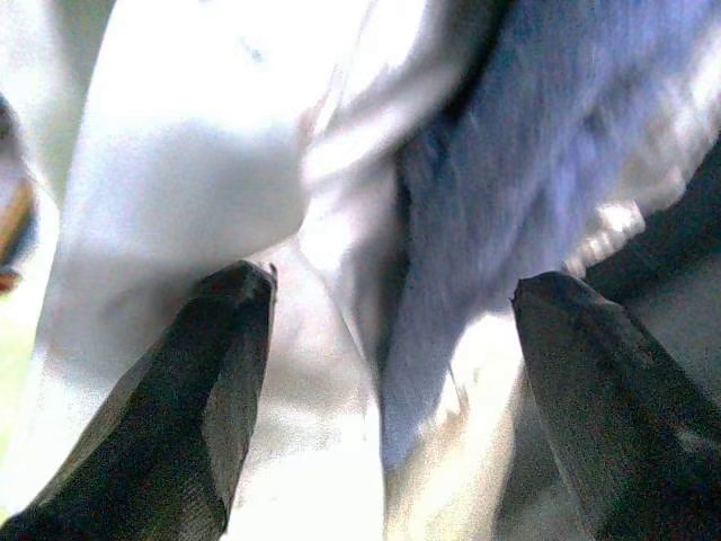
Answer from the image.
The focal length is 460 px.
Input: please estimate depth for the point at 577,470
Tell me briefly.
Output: 0.075 meters, roughly.
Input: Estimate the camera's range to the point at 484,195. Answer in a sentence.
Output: That's 0.100 meters.
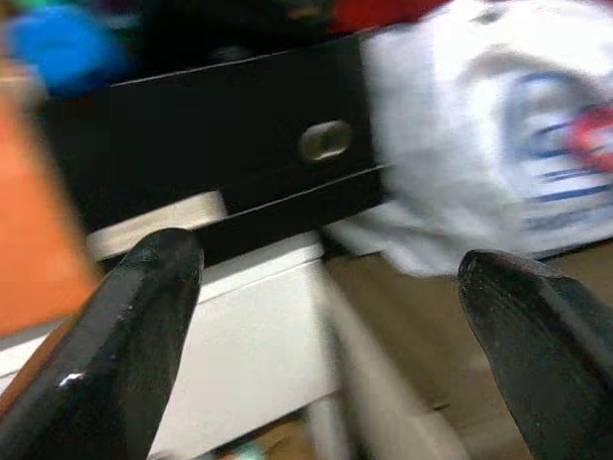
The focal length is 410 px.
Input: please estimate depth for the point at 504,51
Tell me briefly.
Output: 0.313 meters, roughly.
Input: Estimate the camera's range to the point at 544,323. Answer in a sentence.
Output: That's 0.068 meters.
